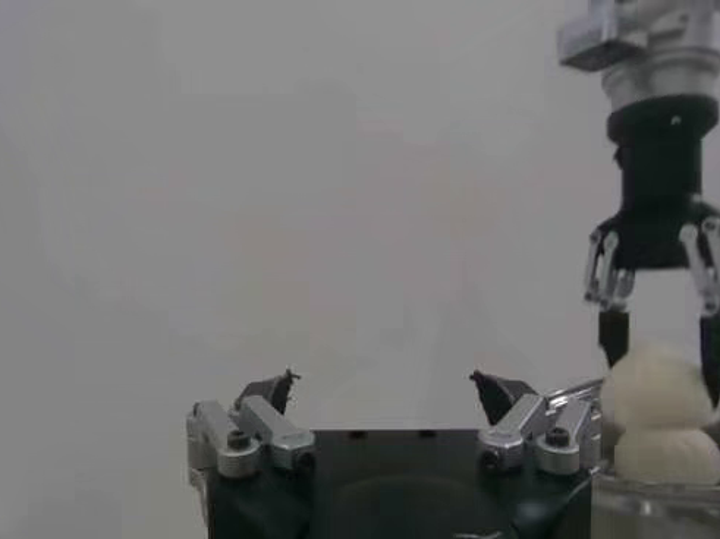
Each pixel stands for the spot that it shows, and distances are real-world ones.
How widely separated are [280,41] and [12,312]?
46.1 centimetres

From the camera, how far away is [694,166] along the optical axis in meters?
0.322

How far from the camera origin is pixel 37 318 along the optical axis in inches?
22.44

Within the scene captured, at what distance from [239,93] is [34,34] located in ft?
0.799

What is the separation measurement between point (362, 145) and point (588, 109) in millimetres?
314

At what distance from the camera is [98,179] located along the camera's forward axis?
0.582 metres

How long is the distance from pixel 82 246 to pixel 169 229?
0.341 ft

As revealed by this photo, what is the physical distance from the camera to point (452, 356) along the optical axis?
2.029 ft

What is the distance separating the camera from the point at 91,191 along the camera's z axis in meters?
0.581

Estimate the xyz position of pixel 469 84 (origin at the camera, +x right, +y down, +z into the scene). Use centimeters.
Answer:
(14.5, -24.3, 63.9)

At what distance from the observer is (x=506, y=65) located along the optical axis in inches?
25.45

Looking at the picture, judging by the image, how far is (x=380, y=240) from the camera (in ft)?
2.021

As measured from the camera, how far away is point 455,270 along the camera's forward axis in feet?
2.052

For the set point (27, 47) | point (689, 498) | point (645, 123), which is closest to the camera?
point (689, 498)

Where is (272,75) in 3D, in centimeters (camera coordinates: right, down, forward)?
(-11.0, -24.1, 60.4)

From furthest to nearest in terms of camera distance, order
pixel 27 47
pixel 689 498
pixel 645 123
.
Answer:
pixel 27 47, pixel 645 123, pixel 689 498

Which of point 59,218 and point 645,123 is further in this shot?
point 59,218

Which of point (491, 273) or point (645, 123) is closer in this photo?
point (645, 123)

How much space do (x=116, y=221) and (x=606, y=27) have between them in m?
0.538

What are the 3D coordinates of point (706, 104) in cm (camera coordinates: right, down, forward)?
(22.0, -10.5, 30.8)

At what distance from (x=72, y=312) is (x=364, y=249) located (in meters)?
0.361

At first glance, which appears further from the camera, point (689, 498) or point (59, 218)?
point (59, 218)

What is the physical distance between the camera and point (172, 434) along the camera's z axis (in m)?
0.582
